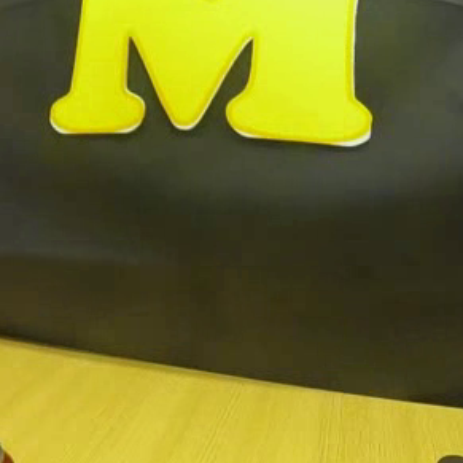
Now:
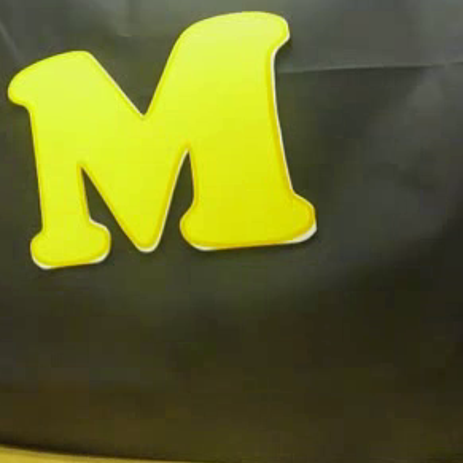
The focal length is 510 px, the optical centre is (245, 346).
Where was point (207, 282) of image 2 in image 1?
[240, 173]
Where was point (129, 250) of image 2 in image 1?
[163, 126]
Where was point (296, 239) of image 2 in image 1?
[347, 143]
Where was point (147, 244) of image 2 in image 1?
[185, 122]
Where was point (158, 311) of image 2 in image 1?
[178, 196]
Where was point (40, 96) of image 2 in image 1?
out of view
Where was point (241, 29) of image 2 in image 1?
out of view
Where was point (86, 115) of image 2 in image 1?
out of view
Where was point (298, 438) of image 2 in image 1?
[292, 354]
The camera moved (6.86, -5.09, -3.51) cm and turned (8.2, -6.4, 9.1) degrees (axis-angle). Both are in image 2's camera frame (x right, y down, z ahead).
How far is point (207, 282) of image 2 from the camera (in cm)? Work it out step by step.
Same point in image 1: (240, 173)
Lens distortion: too large to triangulate
Depth ~ 56.5 cm
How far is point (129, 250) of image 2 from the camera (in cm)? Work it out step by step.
Same point in image 1: (163, 126)
Lens distortion: too large to triangulate
Depth ~ 57.1 cm
